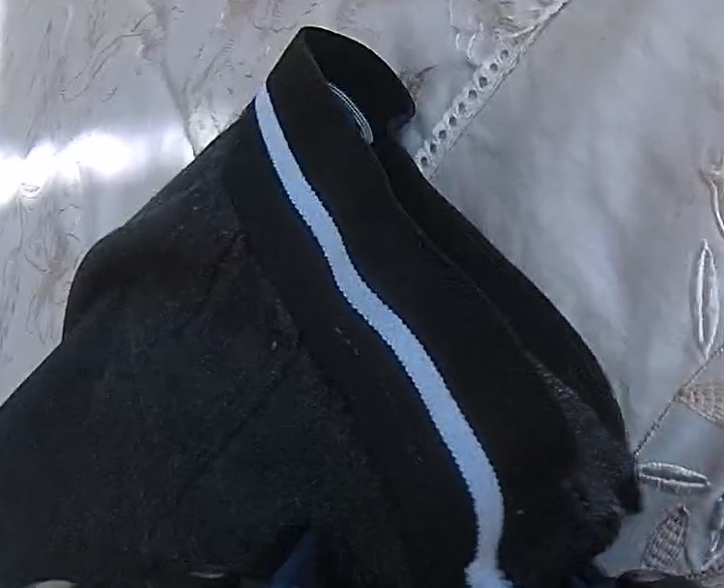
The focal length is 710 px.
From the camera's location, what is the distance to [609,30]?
16.2 centimetres

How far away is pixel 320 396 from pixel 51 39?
47.5 centimetres

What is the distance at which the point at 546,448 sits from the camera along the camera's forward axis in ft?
0.366

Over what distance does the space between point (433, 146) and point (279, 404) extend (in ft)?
0.283

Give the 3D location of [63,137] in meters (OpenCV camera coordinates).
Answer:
(-0.183, -0.098, 0.406)

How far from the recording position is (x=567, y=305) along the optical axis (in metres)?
0.154

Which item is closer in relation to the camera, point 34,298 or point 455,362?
point 455,362

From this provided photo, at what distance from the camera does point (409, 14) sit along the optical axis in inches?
8.45

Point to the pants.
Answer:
(181, 409)

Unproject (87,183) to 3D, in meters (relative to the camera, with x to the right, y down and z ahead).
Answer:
(-0.146, -0.061, 0.359)

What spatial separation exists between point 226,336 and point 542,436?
0.082m

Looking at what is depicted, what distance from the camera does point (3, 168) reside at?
0.501 m

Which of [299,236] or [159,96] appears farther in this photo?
[159,96]

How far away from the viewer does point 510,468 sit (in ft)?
0.368

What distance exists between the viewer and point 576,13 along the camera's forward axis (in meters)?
0.170

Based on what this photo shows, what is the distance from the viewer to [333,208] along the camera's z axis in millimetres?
147

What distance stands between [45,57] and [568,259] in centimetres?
47.5

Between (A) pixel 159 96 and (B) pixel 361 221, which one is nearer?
(B) pixel 361 221
